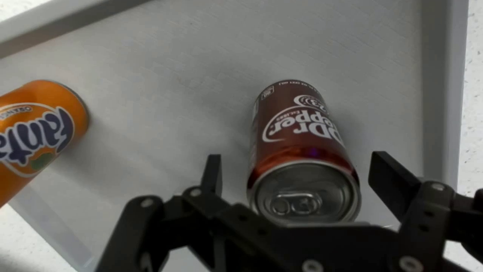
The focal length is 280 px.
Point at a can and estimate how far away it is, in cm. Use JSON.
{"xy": [302, 187], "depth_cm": 13.2}
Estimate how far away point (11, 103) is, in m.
0.183
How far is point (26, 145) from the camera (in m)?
0.175
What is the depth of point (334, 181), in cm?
13.0
